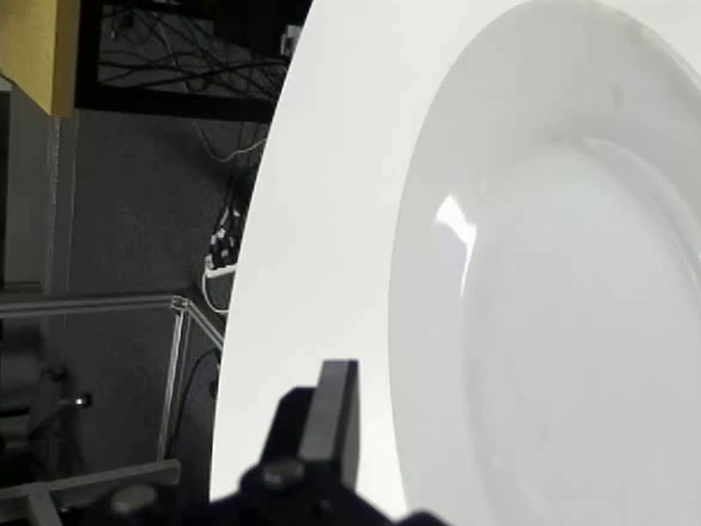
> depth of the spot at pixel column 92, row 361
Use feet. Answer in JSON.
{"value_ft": 11.2}
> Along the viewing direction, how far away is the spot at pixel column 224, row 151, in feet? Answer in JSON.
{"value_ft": 7.7}
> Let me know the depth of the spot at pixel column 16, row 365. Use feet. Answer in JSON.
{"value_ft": 13.5}
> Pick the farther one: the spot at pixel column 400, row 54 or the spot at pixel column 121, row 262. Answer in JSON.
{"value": "spot at pixel column 121, row 262"}
